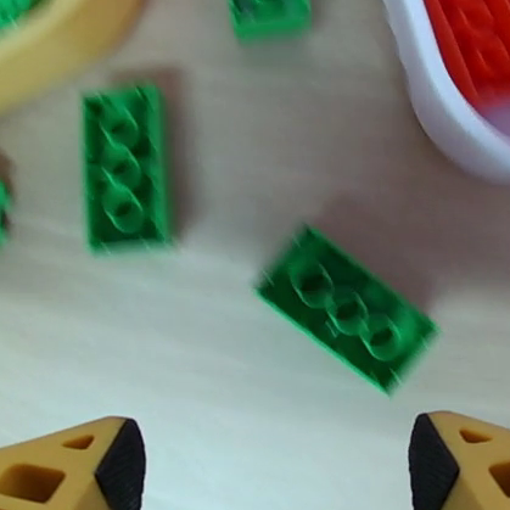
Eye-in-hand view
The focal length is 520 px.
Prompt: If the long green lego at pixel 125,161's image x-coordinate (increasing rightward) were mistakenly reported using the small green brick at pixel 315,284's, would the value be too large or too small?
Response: too large

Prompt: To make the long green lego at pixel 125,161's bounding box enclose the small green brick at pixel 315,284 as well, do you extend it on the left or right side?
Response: right

